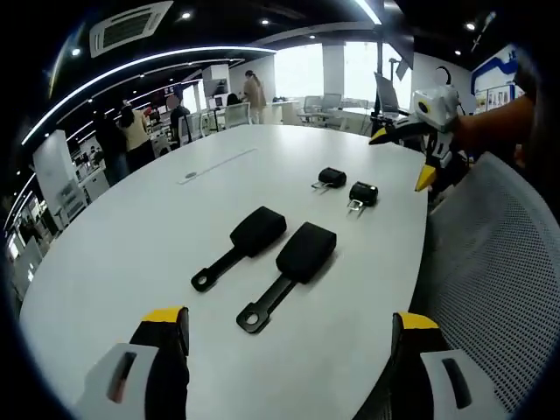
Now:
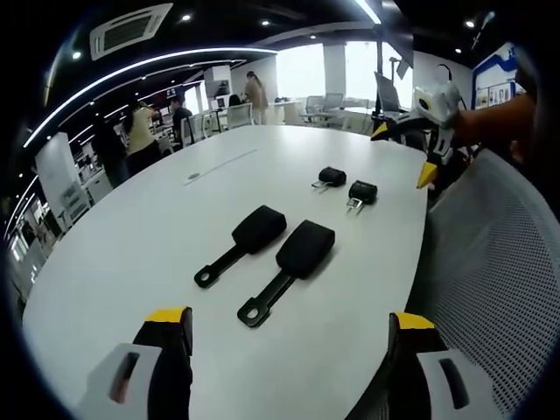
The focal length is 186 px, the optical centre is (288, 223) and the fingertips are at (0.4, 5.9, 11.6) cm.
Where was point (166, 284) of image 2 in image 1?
[163, 287]
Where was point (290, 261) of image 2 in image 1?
[291, 264]
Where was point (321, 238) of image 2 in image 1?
[322, 241]
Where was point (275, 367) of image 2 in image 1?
[275, 372]
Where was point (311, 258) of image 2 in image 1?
[312, 261]
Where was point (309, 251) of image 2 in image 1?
[310, 255]
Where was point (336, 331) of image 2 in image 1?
[338, 336]
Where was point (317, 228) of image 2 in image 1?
[318, 231]
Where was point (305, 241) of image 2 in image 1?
[306, 243]
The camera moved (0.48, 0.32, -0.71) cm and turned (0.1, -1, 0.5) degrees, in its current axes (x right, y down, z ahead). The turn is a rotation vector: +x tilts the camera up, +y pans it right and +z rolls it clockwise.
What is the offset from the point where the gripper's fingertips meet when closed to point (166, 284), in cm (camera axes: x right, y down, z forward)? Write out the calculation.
Match in image 1: (163, 287)
Lens distortion: too large to triangulate
Estimated depth ≈ 21.8 cm
Right of the camera ≈ -17.8 cm
Down from the camera ≈ 9.0 cm
Offset = (right, down, depth) − fingertips = (-17.8, 9.0, 21.8) − (0.4, 5.9, 11.6) = (-18.2, 3.1, 10.2) cm
Between the fingers? no
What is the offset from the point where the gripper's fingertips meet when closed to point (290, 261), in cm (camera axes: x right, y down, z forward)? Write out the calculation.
Match in image 1: (291, 264)
Lens distortion: small
With the camera's turn undone = (291, 264) rotated by (-0.1, 1, -0.5) degrees = (295, 264)
Shift in x = 295 − 290 = 5 px, too small to triangulate
Estimated depth ≈ 21.7 cm
Right of the camera = (x − centre x) × depth ÷ focal length = (290 − 288) × 21.7 ÷ 186 = 0.2 cm
Down from the camera = (y − centre y) × depth ÷ focal length = (261 − 223) × 21.7 ÷ 186 = 4.4 cm
Offset = (right, down, depth) − fingertips = (0.2, 4.4, 21.7) − (0.4, 5.9, 11.6) = (-0.2, -1.5, 10.1) cm
Between the fingers? no
